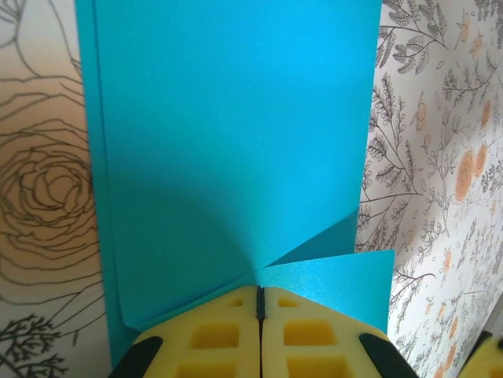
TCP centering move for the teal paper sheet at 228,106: Left 0 in, up 2 in.
